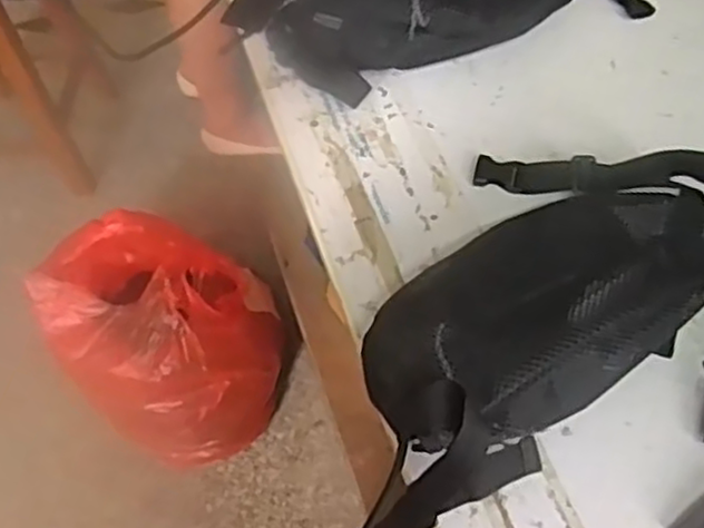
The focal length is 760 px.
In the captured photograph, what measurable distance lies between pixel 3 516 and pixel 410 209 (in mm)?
1012

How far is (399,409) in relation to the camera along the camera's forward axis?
46.1cm

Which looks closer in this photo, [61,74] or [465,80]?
[465,80]

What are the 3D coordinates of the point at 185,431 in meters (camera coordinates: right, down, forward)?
(-0.261, 0.263, 1.191)

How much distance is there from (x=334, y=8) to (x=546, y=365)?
1.248ft

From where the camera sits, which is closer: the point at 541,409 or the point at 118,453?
the point at 541,409

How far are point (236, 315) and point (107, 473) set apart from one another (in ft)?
1.174

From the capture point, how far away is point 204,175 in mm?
1541

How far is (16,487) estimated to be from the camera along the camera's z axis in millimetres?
1286

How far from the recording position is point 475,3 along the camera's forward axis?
68.4cm

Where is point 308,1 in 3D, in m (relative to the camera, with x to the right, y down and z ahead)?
(-0.040, -0.240, 0.698)

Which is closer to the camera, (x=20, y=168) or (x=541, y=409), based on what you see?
(x=541, y=409)

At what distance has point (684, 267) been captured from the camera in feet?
1.727

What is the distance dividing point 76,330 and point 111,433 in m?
0.228

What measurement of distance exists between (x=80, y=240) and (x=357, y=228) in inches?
27.08

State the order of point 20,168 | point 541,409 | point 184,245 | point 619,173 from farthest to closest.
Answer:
point 20,168
point 184,245
point 619,173
point 541,409

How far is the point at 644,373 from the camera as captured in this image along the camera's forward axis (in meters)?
0.554

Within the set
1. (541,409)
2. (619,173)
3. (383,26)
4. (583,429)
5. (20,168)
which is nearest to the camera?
(541,409)

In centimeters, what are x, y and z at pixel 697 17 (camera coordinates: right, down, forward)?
(32.9, -23.5, 73.6)

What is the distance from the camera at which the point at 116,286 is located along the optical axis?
4.340 feet

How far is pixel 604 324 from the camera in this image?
494 millimetres

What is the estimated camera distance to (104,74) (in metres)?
1.586

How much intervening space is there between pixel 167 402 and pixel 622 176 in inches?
30.73
